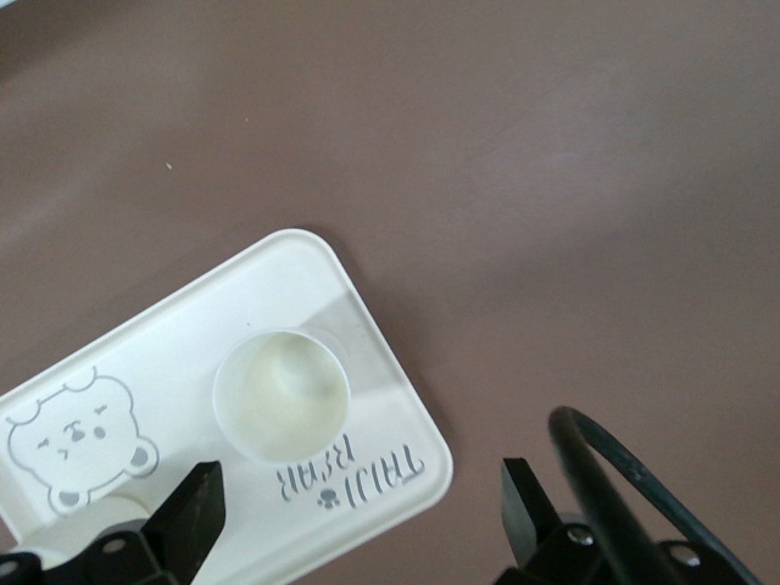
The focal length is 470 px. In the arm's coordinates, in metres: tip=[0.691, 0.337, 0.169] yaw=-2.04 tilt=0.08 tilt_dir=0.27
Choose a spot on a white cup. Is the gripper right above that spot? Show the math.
White cup: at (280, 383)
Spot straight below the gripper: (389, 365)
Offset right in the picture ≈ -0.078 m
Offset up in the picture ≈ -0.013 m
Picture right, in the arm's axes = (cos(yaw), sin(yaw)) = (cos(-2.04), sin(-2.04)) = (-0.452, -0.892)
Picture up, in the arm's axes = (-sin(yaw), cos(yaw)) = (0.892, -0.452)
Move = offset right × picture right + offset up × picture up = -0.078 × (-0.452, -0.892) + (-0.013) × (0.892, -0.452) = (0.024, 0.075) m
Target = tip + move = (0.691, 0.337) + (0.024, 0.075) = (0.715, 0.412) m
Length of the move = √(0.024² + 0.075²) = 0.079 m
Lined up (within 0.02 m)? 0.079 ≥ 0.02, so no
